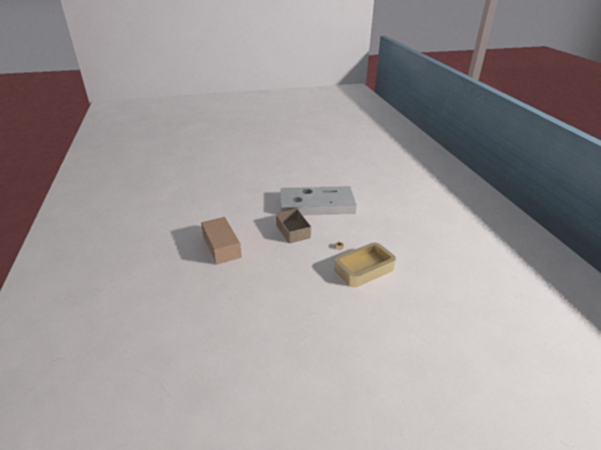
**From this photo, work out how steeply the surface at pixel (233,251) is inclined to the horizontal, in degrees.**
90

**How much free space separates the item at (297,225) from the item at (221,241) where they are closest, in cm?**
9.9

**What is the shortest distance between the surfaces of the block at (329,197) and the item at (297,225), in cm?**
1.6

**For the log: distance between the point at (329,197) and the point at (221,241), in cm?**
28.3

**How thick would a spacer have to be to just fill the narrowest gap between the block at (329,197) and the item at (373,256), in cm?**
13.8

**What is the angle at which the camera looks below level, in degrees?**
35

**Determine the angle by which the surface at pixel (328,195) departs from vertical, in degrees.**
88

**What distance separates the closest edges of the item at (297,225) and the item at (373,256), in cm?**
10.0

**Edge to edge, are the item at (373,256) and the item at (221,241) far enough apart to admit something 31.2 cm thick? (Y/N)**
N

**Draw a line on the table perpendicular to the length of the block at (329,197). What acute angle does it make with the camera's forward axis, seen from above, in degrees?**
4

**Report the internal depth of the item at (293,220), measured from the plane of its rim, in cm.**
2.7

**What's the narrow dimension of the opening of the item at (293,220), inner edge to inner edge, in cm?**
4.8

